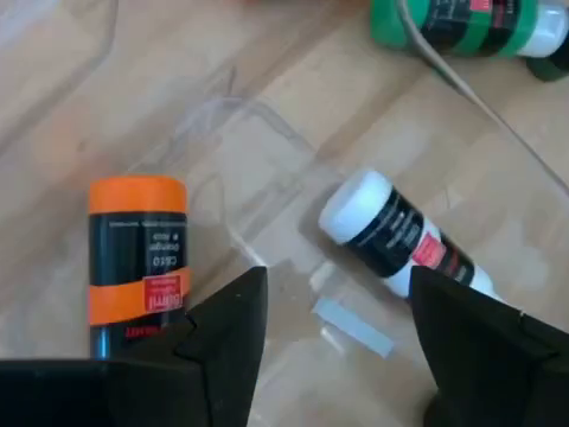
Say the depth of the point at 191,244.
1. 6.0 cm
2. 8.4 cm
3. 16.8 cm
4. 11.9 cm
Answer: 3.
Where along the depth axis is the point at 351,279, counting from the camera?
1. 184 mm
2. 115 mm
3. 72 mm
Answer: 1.
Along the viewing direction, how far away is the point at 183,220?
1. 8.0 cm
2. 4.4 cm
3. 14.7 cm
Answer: 3.
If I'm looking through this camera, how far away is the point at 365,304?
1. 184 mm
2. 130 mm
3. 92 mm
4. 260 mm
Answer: 1.
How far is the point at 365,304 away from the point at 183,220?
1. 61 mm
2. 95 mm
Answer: 2.
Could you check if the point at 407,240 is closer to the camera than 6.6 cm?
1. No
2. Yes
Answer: 1.
